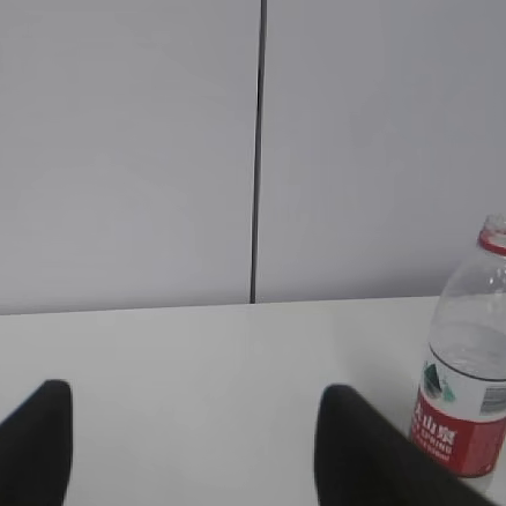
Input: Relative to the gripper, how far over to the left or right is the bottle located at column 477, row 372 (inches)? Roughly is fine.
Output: 7 inches right, approximately.
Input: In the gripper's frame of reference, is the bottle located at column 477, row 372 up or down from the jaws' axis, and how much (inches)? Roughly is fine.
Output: Shift 5 inches down.
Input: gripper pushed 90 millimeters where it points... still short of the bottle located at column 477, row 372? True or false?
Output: True.
